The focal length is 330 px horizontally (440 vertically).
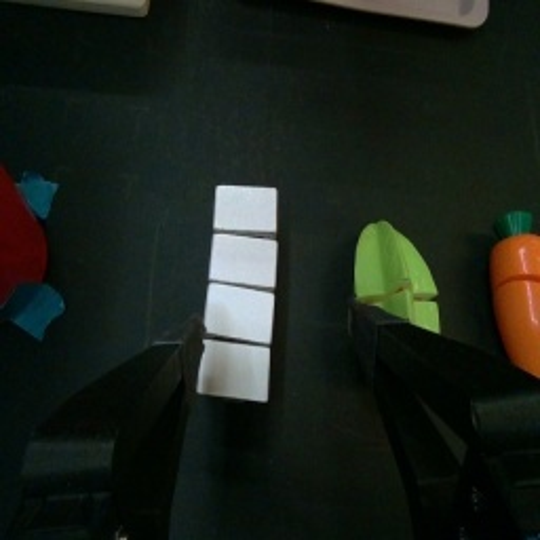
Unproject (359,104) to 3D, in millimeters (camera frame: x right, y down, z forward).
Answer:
(62, -88, 230)

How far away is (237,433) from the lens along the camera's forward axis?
184mm

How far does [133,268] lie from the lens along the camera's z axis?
0.196 metres

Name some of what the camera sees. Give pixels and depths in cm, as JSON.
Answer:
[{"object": "sushi roll", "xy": [239, 292], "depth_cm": 17.0}, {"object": "red cup", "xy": [17, 233], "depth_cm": 15.9}, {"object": "black table", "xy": [319, 127], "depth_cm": 22.4}]

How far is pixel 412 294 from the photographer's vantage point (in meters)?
0.167

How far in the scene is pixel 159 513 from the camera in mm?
98

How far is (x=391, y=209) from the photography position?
0.216m

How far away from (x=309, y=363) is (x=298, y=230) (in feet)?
0.203

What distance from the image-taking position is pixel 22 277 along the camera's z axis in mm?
168

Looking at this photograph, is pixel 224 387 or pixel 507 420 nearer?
pixel 507 420

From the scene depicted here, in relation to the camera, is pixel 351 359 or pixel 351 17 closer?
pixel 351 359

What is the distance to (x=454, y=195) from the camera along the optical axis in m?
0.222

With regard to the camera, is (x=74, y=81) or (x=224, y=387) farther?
(x=74, y=81)

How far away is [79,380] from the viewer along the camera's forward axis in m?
0.182

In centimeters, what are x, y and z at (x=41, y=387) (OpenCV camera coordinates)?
(-12.7, 4.7, 18.0)

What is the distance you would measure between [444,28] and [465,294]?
0.155 meters

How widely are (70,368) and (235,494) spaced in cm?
10.5

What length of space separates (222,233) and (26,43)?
17.7 cm
